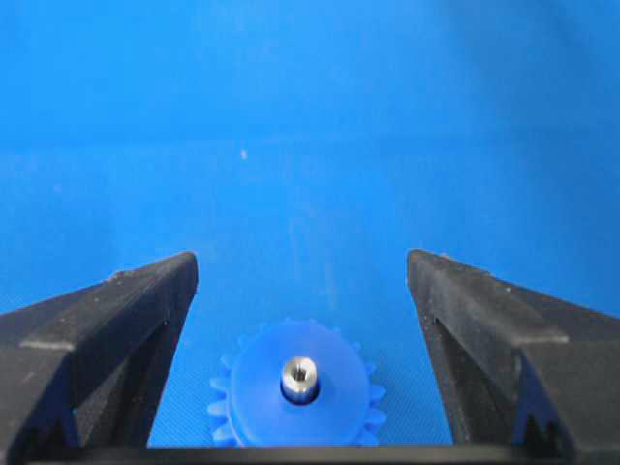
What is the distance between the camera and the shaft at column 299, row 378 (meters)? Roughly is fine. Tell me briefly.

0.20 metres or so.

